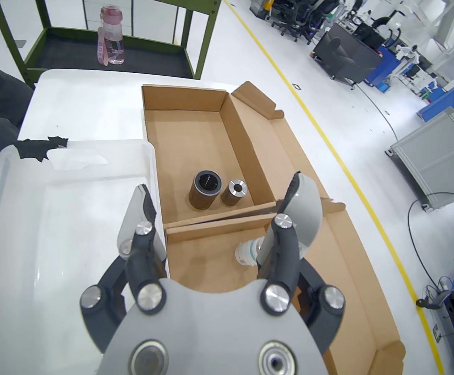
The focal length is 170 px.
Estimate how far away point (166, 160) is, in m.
0.37
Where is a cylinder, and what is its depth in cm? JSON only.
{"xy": [207, 184], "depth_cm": 31.6}
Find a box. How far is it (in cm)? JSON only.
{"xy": [249, 138], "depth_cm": 38.3}
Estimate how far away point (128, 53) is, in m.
0.80
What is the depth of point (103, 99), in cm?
40.1
